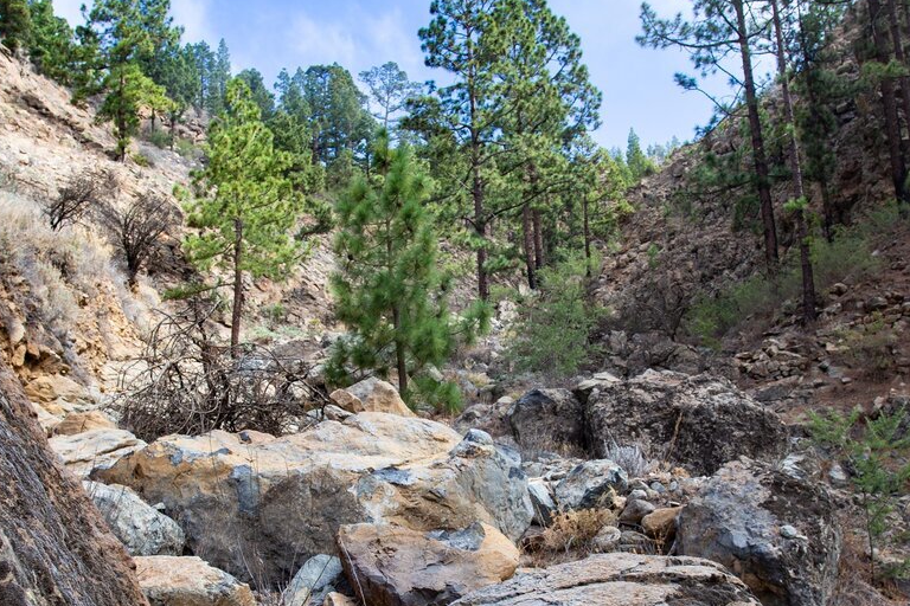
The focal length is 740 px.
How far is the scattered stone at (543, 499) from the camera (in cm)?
535.9
